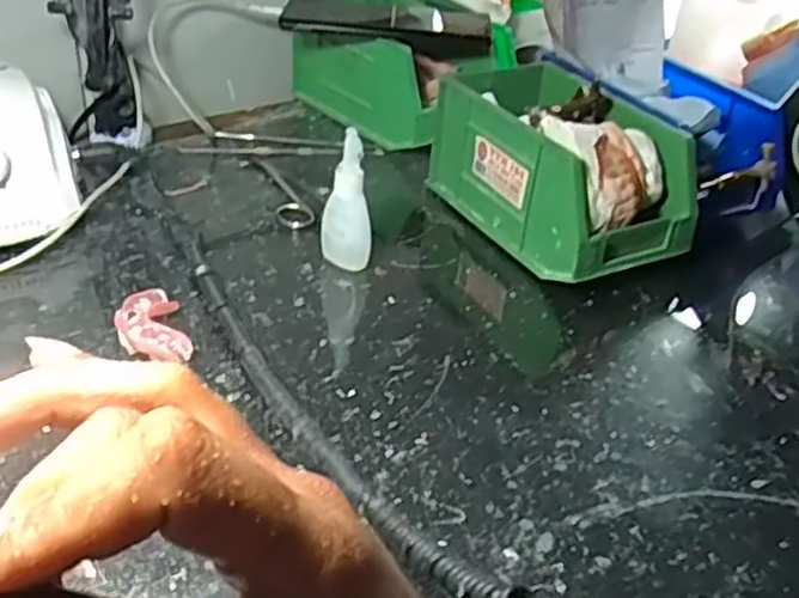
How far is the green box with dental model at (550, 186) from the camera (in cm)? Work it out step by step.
Opposite edges: (436, 109), (693, 241)
Actual span ≈ 19.6 cm
Apparent span = √((693 − 436)² + (241 − 109)²) = 289 px
Focal length ≈ 820 px
Distance from the camera = focal length × actual span ÷ apparent span = 820 × 19.6 ÷ 289 = 55.6 cm
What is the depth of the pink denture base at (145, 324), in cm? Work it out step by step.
Opposite edges: (119, 340), (191, 341)
Actual span ≈ 3.9 cm
Apparent span = √((191 − 119)² + (341 − 340)²) = 72 px
Distance from the camera = focal length × actual span ÷ apparent span = 820 × 3.9 ÷ 72 = 44.4 cm
